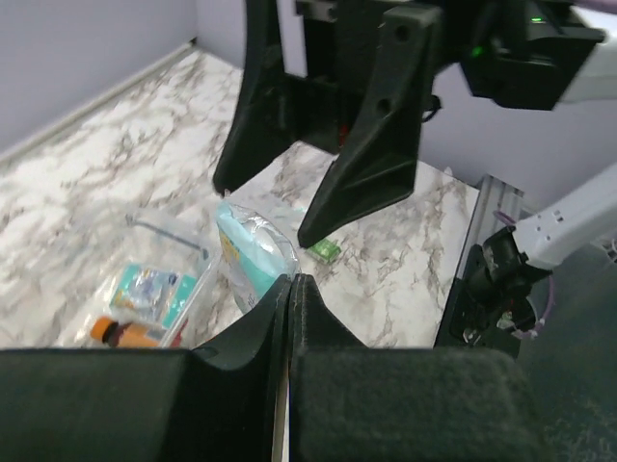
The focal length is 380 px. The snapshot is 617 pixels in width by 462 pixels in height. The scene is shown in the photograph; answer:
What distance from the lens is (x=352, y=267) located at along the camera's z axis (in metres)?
0.62

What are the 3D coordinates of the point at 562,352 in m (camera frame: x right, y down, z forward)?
(0.407, 0.190, 0.607)

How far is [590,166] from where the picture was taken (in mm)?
707

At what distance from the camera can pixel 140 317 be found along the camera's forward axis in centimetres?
47.2

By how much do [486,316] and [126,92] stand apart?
773 mm

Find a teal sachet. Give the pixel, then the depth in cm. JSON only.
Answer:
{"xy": [149, 289], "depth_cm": 48.4}

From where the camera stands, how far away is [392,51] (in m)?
0.17

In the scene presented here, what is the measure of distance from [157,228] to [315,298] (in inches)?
20.57

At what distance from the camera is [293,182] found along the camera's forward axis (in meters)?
0.69

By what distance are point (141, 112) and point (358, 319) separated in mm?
553

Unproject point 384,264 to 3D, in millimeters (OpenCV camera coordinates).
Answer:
(121, 47, 636)

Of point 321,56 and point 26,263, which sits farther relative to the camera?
point 26,263

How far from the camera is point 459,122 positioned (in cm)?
76.2

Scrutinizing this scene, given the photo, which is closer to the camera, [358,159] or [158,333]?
[358,159]

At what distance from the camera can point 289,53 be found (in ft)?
2.70

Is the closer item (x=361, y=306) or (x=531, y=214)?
(x=361, y=306)

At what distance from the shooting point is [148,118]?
70.7 centimetres

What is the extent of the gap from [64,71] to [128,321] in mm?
461
